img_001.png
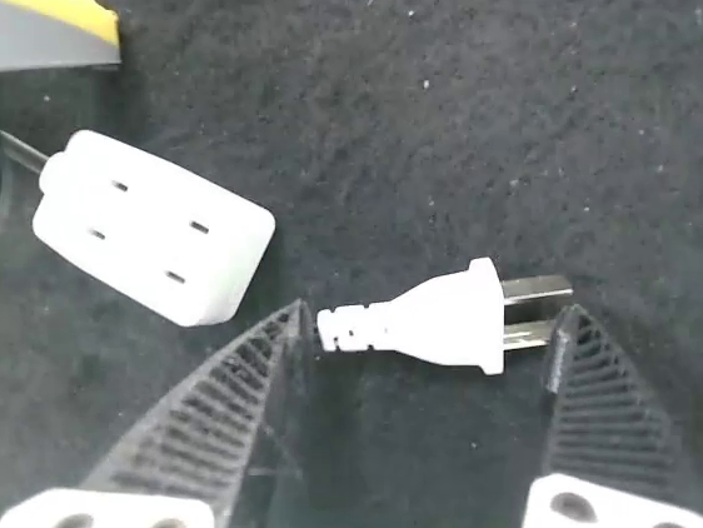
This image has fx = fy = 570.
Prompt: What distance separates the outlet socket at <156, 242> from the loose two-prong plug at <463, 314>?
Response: Approximately 2.6in.

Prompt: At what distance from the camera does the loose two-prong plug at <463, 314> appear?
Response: Approximately 4.6in.

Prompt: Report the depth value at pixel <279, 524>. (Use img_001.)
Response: Approximately 5.4in.

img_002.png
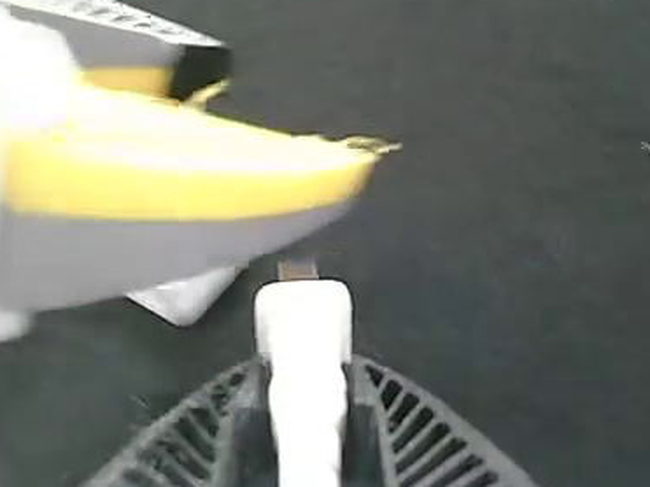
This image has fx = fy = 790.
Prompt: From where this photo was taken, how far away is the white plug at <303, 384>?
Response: Approximately 4.7in.

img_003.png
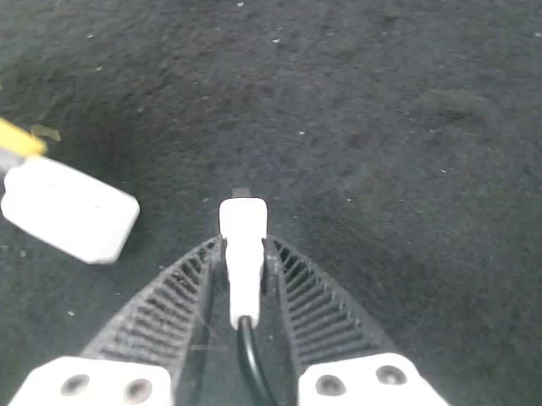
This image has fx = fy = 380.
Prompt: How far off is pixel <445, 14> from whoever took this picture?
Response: Approximately 7.1in.

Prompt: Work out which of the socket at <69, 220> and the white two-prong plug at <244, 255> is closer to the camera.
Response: The white two-prong plug.

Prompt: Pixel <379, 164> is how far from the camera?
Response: Approximately 6.8in.

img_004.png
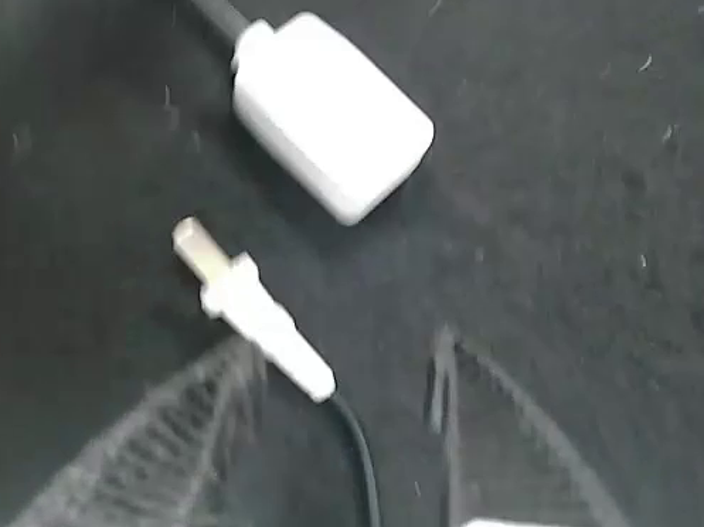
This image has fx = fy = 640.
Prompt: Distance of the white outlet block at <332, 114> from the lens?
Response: Approximately 6.2in.

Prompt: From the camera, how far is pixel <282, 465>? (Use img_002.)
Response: Approximately 4.5in.

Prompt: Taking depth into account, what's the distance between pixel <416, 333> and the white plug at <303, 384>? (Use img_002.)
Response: Approximately 3.3in.

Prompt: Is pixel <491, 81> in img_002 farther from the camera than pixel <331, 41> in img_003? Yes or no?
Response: Yes.

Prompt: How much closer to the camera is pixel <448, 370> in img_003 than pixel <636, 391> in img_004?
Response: 1.0in.

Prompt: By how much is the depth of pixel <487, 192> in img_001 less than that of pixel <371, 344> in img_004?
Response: 1.6in.

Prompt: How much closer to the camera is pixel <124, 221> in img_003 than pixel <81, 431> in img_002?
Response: 1.2in.

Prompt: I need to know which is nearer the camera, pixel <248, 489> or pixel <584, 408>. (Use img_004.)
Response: Pixel <248, 489>.

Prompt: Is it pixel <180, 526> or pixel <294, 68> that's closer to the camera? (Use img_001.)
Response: Pixel <180, 526>.

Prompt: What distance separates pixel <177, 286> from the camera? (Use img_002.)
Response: Approximately 8.1in.

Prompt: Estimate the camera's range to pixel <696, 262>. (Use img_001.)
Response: Approximately 4.7in.

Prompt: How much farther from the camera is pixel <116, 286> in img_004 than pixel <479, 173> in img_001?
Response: 1.0in.

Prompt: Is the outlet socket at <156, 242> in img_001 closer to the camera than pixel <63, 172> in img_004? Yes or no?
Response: Yes.

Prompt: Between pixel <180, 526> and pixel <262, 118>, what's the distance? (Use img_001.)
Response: Approximately 3.7in.

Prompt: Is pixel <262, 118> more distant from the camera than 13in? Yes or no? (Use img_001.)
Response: No.

